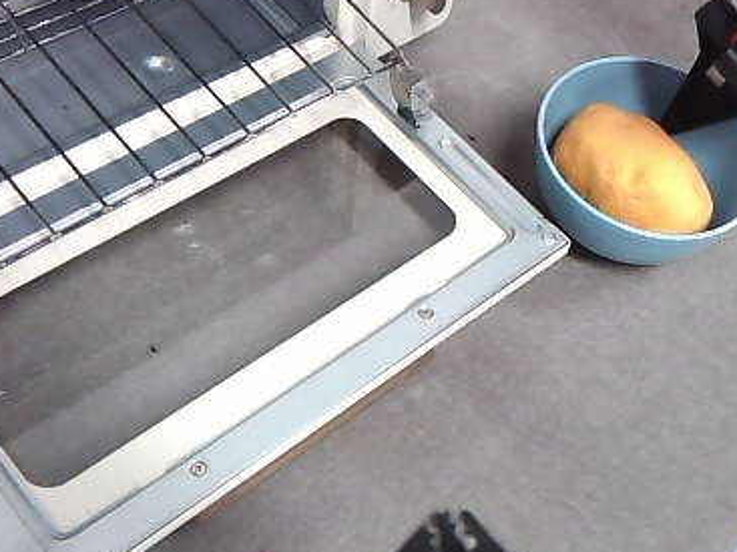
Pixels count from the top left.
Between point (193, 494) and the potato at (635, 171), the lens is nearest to point (193, 494).
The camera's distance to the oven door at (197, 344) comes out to 45 cm.
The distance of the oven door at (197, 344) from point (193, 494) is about 10 cm.
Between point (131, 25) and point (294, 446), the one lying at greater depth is point (131, 25).
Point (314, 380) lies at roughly 39 cm from the camera.
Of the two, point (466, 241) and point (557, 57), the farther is point (557, 57).
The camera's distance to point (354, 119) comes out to 49 cm.
